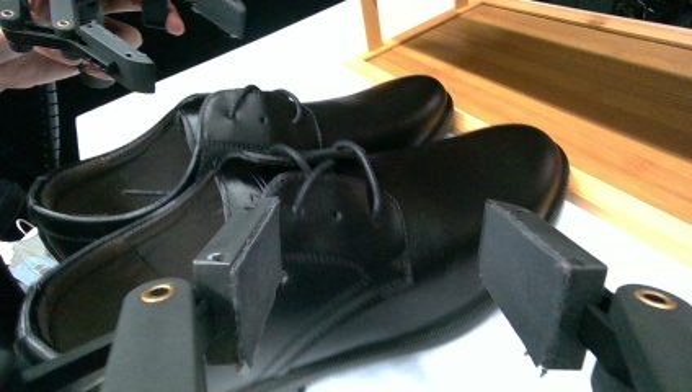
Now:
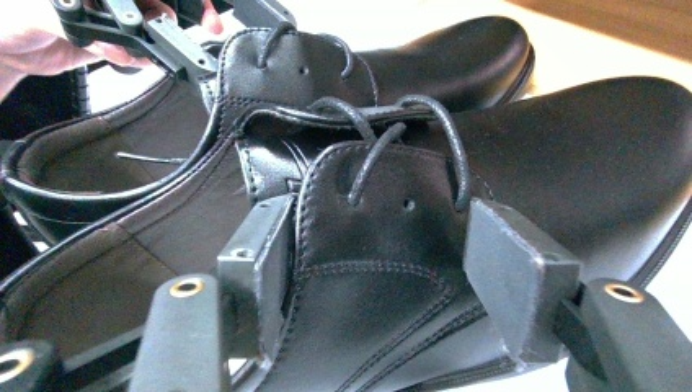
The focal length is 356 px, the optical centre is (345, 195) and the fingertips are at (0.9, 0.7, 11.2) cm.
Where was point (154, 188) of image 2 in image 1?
[150, 210]
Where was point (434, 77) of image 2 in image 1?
[370, 122]
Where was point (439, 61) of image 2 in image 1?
[374, 110]
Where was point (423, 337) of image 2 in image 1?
[348, 311]
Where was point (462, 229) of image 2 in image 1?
[377, 232]
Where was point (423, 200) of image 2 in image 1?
[347, 212]
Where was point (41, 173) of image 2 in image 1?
[58, 202]
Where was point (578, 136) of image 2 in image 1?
[468, 168]
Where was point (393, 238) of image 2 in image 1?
[325, 238]
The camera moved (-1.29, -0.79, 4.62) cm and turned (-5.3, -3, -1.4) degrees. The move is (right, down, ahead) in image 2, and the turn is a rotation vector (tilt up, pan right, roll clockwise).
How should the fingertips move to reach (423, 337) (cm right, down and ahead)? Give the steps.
Match in image 1: (348, 311)
Lens distortion: small
With the camera's turn undone = (348, 311) rotated by (5.3, 3, 1.4) degrees = (364, 276)
Shift in y = 276 - 337 = -61 px
Pixels from centre = 276 - 195 = 81 px
Depth = (focal length · move down - pixels from centre · move ahead) / shift = (356 · (-0.79) - 81 · 4.62) / (-61) = (-281.24 - 374.22) / (-61) = -655.46 / (-61) = 10.7 cm
Right of the camera = (x - centre x) · depth / focal length = (423 - 345) · 10.7 / 356 = 2.3 cm
Down from the camera = (y - centre y) · depth / focal length = (337 - 195) · 10.7 / 356 = 4.3 cm
From the fingertips = (right, down, depth) - fingertips = (2.3, 4.3, 10.7) - (0.9, 0.7, 11.2) = (1.4, 3.6, -0.5) cm
Would closing now pinch that exact spot? no
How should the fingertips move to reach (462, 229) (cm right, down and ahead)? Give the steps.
Match in image 1: (377, 232)
Lens distortion: small
With the camera's turn undone = (377, 232) rotated by (5.3, 3, 1.4) degrees = (395, 200)
Shift in x = 395 - 462 = -67 px
Pixels from centre = 395 - 345 = 50 px
Depth = (focal length · move right - pixels from centre · move ahead) / shift = (356 · (-1.29) - 50 · 4.62) / (-67) = (-459.24 - 231) / (-67) = -690.24 / (-67) = 10.3 cm
Right of the camera = (x - centre x) · depth / focal length = (462 - 345) · 10.3 / 356 = 3.4 cm
Down from the camera = (y - centre y) · depth / focal length = (229 - 195) · 10.3 / 356 = 1.0 cm
From the fingertips = (right, down, depth) - fingertips = (3.4, 1.0, 10.3) - (0.9, 0.7, 11.2) = (2.5, 0.3, -0.9) cm
Would closing now pinch that exact spot? maybe
